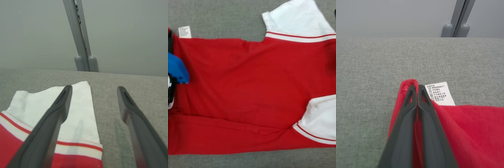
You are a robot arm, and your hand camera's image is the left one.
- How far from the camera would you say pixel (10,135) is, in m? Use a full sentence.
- Looking through the camera, pixel (10,135) is about 0.165 meters away.
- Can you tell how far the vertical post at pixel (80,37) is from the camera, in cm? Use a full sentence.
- The vertical post at pixel (80,37) lies at roughly 47.5 centimeters from the camera.
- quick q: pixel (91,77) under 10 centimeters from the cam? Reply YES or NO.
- NO.
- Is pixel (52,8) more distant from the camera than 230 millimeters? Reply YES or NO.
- YES.
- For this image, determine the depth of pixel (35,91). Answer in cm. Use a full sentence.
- The z-distance from the camera to pixel (35,91) is 24.6 centimeters.
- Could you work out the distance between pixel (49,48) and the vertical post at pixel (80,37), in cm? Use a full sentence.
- As the crow flies, pixel (49,48) to the vertical post at pixel (80,37) is 17.4 centimeters.
